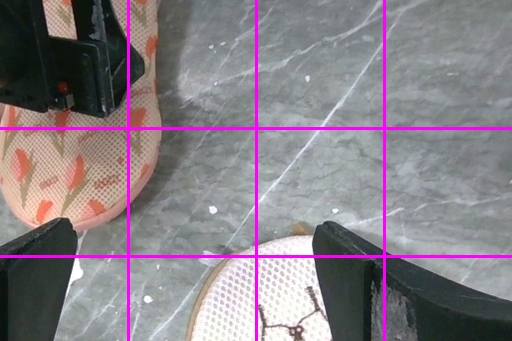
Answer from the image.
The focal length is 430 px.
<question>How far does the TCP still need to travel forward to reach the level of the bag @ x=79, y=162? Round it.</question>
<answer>~16 centimetres.</answer>
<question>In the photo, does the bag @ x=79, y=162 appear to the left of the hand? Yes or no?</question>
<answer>Yes.</answer>
